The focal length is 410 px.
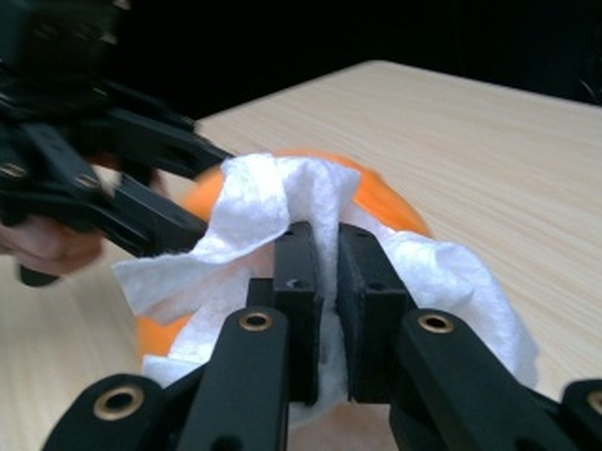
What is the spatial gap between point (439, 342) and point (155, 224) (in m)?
0.101

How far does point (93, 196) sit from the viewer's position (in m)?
0.135

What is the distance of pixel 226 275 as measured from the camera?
10.5 cm

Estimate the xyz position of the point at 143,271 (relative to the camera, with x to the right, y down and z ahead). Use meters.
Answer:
(-0.039, 0.011, 0.100)

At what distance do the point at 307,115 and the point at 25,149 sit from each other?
399 millimetres

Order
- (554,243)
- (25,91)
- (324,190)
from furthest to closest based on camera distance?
1. (554,243)
2. (25,91)
3. (324,190)

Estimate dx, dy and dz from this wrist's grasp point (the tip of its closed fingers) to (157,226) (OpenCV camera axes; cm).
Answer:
(-5.1, -0.6, 2.2)

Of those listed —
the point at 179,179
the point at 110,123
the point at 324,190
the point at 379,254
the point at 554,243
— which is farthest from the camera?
the point at 179,179

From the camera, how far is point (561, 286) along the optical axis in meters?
0.259

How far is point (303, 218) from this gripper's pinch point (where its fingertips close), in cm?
0.9

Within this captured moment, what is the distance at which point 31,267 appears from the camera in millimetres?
194

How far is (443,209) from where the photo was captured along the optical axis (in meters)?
0.333

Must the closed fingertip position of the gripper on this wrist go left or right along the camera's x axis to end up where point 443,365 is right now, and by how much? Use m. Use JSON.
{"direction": "right", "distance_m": 0.017}

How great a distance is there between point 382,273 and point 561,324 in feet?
0.689

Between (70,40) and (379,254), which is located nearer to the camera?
(379,254)

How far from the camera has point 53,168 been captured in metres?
0.139

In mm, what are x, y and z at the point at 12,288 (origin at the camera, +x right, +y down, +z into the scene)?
(-221, 48, 300)

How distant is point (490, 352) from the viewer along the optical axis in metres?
0.062

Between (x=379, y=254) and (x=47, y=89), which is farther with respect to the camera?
(x=47, y=89)

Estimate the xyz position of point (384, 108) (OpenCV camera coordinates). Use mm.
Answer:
(103, -146, 513)

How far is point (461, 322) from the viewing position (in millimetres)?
69

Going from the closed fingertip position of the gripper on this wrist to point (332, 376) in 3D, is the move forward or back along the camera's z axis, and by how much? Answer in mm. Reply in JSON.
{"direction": "back", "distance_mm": 29}

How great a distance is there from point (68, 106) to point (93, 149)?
2.2cm

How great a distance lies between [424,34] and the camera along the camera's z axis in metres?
1.334

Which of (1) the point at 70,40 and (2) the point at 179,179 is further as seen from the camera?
(2) the point at 179,179

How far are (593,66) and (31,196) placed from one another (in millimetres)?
1881
